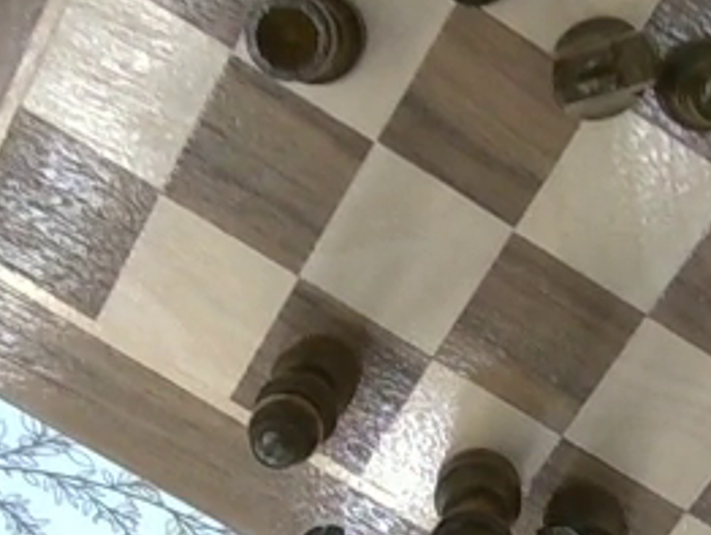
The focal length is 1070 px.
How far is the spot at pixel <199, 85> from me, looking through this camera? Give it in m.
The z-distance from the camera to the spot at pixel <199, 85> is 0.207 m.
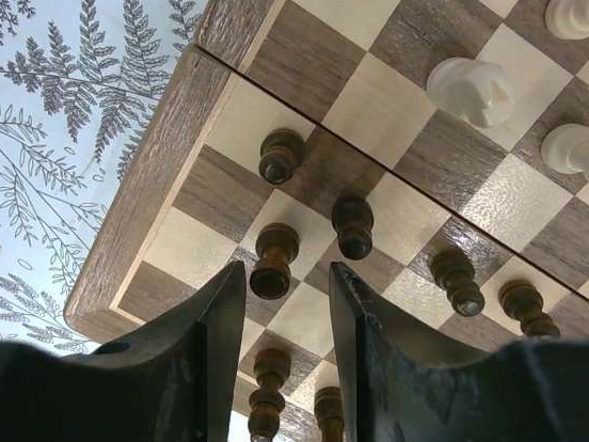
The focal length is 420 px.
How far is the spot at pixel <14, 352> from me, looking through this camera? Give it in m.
The z-distance from the camera to the spot at pixel <14, 352> is 0.033 m.
